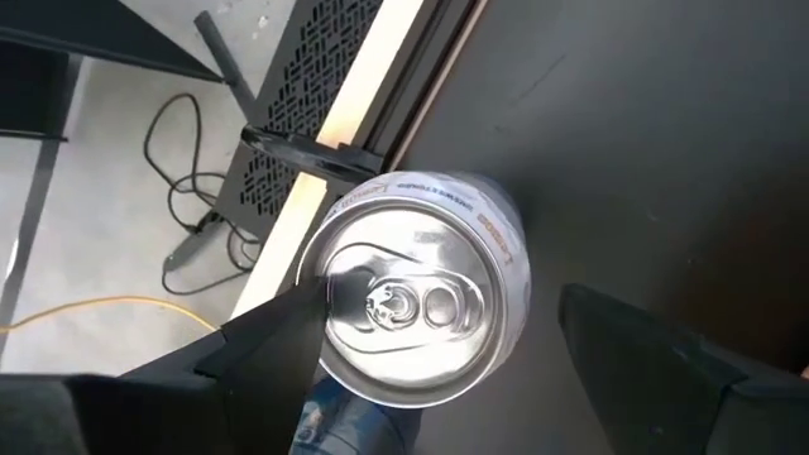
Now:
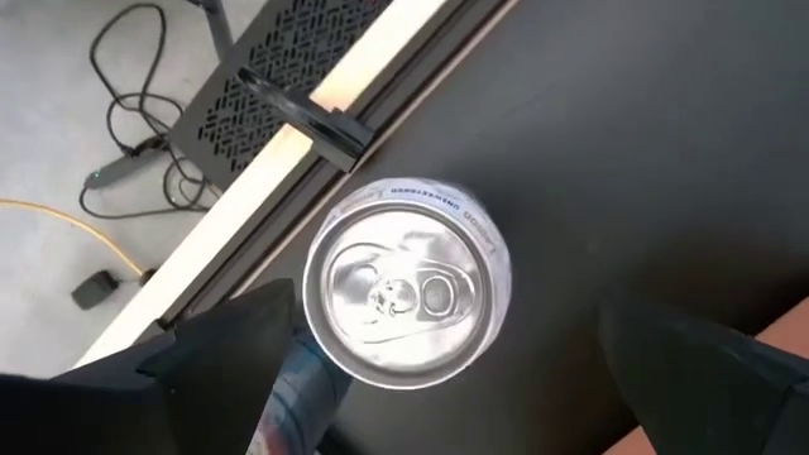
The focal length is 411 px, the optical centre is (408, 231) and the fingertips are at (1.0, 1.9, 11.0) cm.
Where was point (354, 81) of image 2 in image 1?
[355, 111]
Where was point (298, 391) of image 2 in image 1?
[356, 448]
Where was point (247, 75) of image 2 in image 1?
[250, 136]
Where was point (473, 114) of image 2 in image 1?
[482, 110]
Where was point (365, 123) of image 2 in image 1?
[374, 150]
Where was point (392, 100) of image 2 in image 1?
[396, 118]
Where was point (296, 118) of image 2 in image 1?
[304, 164]
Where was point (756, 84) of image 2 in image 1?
out of view
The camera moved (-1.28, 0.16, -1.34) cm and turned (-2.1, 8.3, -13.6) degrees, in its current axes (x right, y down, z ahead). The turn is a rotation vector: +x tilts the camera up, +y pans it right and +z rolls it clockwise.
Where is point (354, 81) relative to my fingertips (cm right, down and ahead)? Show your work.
In image 1: (355, 111)
Lens distortion: small
Corrected for the turn = (355, 111) rotated by (2.1, -8.3, 13.6) degrees = (326, 75)
Disparity in x = 326 − 354 = -28 px
Pixels from centre = 326 − 408 = -82 px
Depth = (focal length × move right − pixels from centre × move ahead) / disparity = (411 × (-1.28) − (-82) × (-1.34)) / (-28) = (-526.08 − 109.88) / (-28) = -635.96 / (-28) = 22.7 cm
Right of the camera = (x − centre x) × depth / focal length = (354 − 408) × 22.7 / 411 = -3.0 cm
Down from the camera = (y − centre y) × depth / focal length = (81 − 231) × 22.7 / 411 = -8.3 cm
Offset = (right, down, depth) − fingertips = (-3.0, -8.3, 22.7) − (1.0, 1.9, 11.0) = (-4.0, -10.2, 11.7) cm
Would closing now pinch that exact spot? no
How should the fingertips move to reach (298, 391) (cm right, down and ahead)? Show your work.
In image 1: (356, 448)
Lens distortion: small
Corrected for the turn = (356, 448) rotated by (2.1, -8.3, 13.6) degrees = (246, 411)
Disparity in x = 246 − 298 = -52 px
Pixels from centre = 246 − 408 = -162 px
Depth = (focal length × move right − pixels from centre × move ahead) / disparity = (411 × (-1.28) − (-162) × (-1.34)) / (-52) = (-526.08 − 217.08) / (-52) = -743.16 / (-52) = 14.3 cm
Right of the camera = (x − centre x) × depth / focal length = (298 − 408) × 14.3 / 411 = -3.8 cm
Down from the camera = (y − centre y) × depth / focal length = (391 − 231) × 14.3 / 411 = 5.6 cm
Offset = (right, down, depth) − fingertips = (-3.8, 5.6, 14.3) − (1.0, 1.9, 11.0) = (-4.8, 3.7, 3.3) cm
Would closing now pinch that exact spot? no
